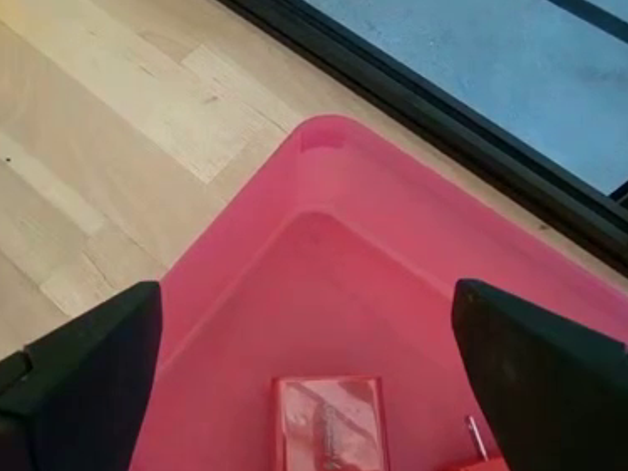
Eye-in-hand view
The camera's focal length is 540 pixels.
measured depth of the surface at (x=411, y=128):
0.305 m
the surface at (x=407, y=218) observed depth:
0.255 m
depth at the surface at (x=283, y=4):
0.315 m
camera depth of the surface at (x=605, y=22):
1.301 m
